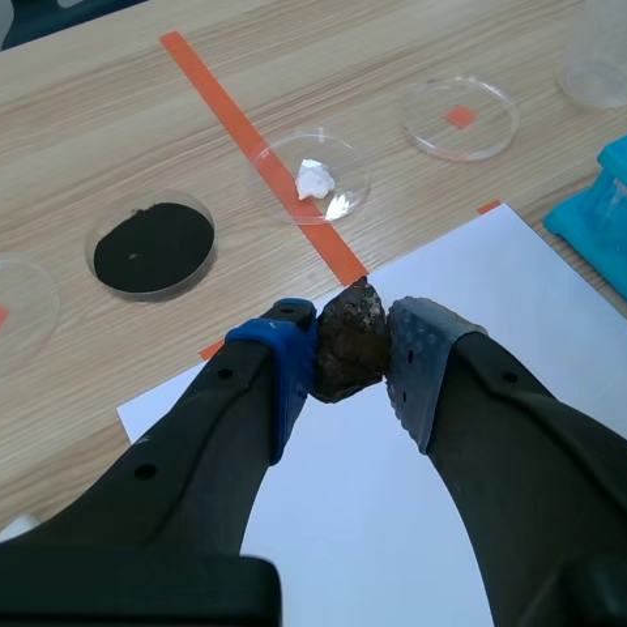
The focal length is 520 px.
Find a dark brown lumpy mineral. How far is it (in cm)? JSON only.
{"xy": [352, 349], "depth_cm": 13.4}
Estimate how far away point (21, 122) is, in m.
0.415
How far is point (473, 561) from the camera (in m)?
0.251
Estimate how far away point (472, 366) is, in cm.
10.1
